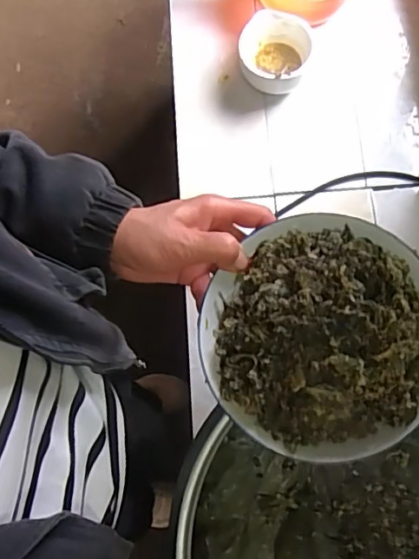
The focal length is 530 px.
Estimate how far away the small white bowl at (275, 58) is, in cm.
79.8
